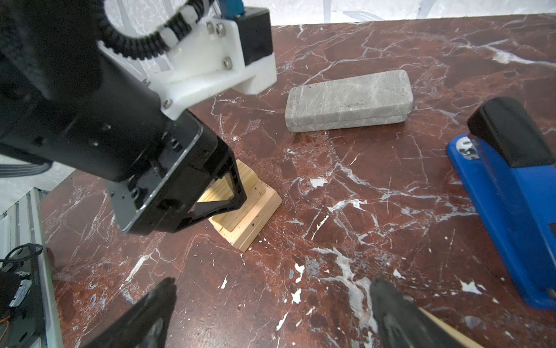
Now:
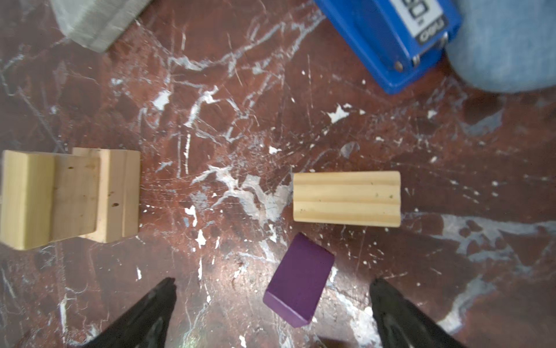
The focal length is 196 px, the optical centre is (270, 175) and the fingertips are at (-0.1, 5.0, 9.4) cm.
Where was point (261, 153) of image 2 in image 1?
[385, 269]
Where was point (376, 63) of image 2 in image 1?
[522, 274]
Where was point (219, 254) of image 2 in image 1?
[307, 321]
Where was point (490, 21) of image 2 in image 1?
out of view
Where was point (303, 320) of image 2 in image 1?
out of view
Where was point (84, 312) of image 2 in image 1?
[156, 278]
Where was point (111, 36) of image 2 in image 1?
[305, 129]
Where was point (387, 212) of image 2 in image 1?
out of view
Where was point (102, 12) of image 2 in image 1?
[314, 119]
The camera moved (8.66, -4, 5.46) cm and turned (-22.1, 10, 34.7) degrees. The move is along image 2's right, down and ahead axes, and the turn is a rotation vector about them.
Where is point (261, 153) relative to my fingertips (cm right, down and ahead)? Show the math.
In image 1: (385, 269)
Lens distortion: small
With the camera's turn undone = (385, 269) rotated by (22.1, -10, -34.7) degrees = (348, 126)
Parallax in x = 348 - 261 = 87 px
Pixels from centre = 348 - 270 = 78 px
Depth = (focal length * move right - pixels from centre * move ahead) / parallax = (196 * 8.66 - 78 * 5.46) / 87 = (1697.36 - 425.88) / 87 = 1271.48 / 87 = 14.6 cm
Right of the camera = (x - centre x) * depth / focal length = (261 - 270) * 14.6 / 196 = -0.7 cm
Down from the camera = (y - centre y) * depth / focal length = (153 - 175) * 14.6 / 196 = -1.6 cm
Offset = (right, down, depth) - fingertips = (-0.7, -1.6, 14.6) - (-0.1, 5.0, 9.4) = (-0.6, -6.6, 5.2) cm
If I closed now, would that point be between the fingertips? no
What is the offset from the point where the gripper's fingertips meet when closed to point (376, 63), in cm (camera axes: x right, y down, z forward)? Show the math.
In image 1: (522, 274)
Lens distortion: small
With the camera's turn undone = (522, 274) rotated by (22.1, -10, -34.7) degrees = (442, 63)
Parallax in x = 442 - 376 = 66 px
Pixels from centre = 442 - 270 = 172 px
Depth = (focal length * move right - pixels from centre * move ahead) / parallax = (196 * 8.66 - 172 * 5.46) / 66 = (1697.36 - 939.12) / 66 = 758.24 / 66 = 11.5 cm
Right of the camera ~ 6.2 cm
Down from the camera ~ -6.2 cm
Offset = (right, down, depth) - fingertips = (6.2, -6.2, 11.5) - (-0.1, 5.0, 9.4) = (6.3, -11.2, 2.1) cm
If I closed now, would that point be between the fingertips? no
